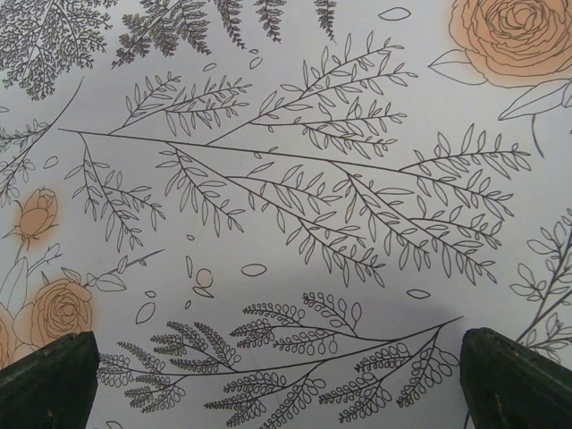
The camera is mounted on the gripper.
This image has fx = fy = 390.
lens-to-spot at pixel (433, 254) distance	10.6 cm
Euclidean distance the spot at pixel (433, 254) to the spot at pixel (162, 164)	9.0 cm
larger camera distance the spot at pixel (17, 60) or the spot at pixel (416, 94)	The spot at pixel (17, 60)
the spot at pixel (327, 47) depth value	12.4 cm
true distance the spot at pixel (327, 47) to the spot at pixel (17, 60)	13.1 cm
